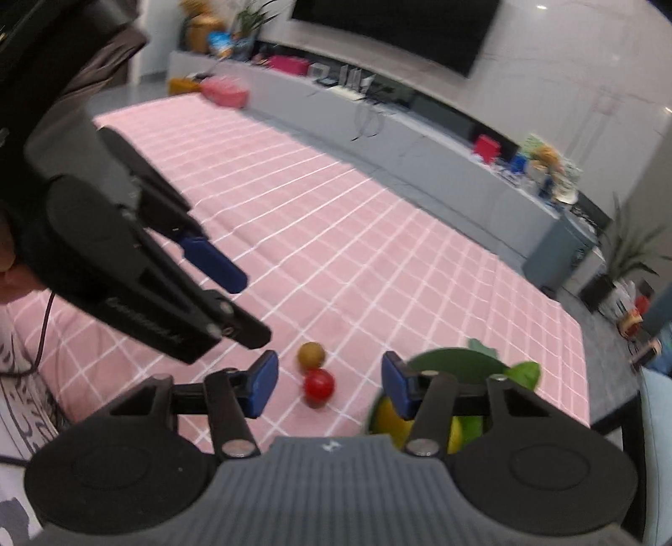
[request] Guess how far the spot at [514, 166] is from the lens.
[a] 59.1 inches
[b] 96.6 inches
[reply] a
[request] What depth would a depth sensor at the camera report for the spot at [274, 318]?
[a] 12.3 inches
[b] 18.8 inches
[reply] a
[request] Is the spot at [389, 137] farther from the camera than the spot at [93, 270], or is it the other way around?
[a] the spot at [389, 137]
[b] the spot at [93, 270]
[reply] a
[request] Given 30 inches, is the spot at [261, 293] nearer the camera than that?
[a] No
[b] Yes
[reply] b
[request] How far off is the spot at [274, 318] from the spot at [278, 325], in inches?
[reply] 0.3 inches
[request] How far would I have to move to get from the spot at [261, 293] to the spot at [514, 166] in a straight line?
[a] 69.1 inches
[b] 129.8 inches
[reply] a
[request] Tell me if the spot at [318, 105] is farther away than the spot at [278, 325].
[a] No
[b] Yes
[reply] b
[request] Kindly provide the distance between the spot at [93, 270] and the spot at [318, 105].
[a] 45.4 inches
[b] 73.6 inches
[reply] b
